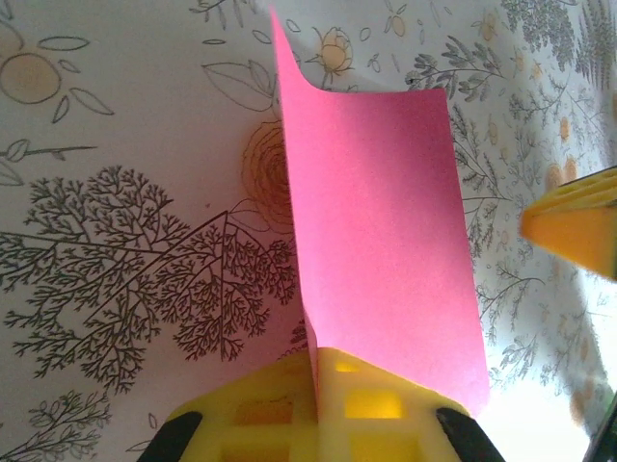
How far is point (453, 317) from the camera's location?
7.89 inches

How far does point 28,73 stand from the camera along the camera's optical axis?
0.292 ft

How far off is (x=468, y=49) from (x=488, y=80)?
27 mm

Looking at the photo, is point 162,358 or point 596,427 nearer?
point 162,358

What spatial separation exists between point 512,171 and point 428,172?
0.333ft

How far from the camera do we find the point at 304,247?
13.8 cm

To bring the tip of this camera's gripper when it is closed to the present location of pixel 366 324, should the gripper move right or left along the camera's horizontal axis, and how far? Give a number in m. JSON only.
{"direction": "right", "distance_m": 0.021}

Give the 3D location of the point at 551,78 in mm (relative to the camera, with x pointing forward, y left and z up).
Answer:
(298, -192, 123)

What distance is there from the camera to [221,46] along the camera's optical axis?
12.0 centimetres

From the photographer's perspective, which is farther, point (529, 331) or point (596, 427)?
point (596, 427)

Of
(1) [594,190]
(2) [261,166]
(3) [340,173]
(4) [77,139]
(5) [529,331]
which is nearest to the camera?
(4) [77,139]

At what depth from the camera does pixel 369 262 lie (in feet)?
0.526

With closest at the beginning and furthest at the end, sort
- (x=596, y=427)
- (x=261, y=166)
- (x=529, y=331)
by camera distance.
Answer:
(x=261, y=166)
(x=529, y=331)
(x=596, y=427)

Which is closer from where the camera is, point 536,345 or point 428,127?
point 428,127

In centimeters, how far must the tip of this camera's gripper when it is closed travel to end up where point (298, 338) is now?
4.7

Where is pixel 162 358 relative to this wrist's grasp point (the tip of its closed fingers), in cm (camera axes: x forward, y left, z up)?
(1.5, 4.5, -0.3)

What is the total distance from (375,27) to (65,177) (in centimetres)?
14.0

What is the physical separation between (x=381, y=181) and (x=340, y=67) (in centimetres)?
5.0

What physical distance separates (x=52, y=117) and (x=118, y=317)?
0.053 metres

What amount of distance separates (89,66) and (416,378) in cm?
17.8

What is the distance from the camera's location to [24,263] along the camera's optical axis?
8.8 centimetres

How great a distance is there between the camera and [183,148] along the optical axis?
4.43 inches

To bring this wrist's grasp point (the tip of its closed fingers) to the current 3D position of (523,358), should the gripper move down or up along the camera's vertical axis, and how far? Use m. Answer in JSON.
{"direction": "down", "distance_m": 0.055}

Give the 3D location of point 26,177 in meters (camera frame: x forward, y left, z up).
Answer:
(0.089, 0.068, 0.013)

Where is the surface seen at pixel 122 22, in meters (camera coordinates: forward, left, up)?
(0.102, 0.052, 0.057)

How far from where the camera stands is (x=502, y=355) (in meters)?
0.243

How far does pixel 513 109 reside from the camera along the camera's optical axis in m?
0.253
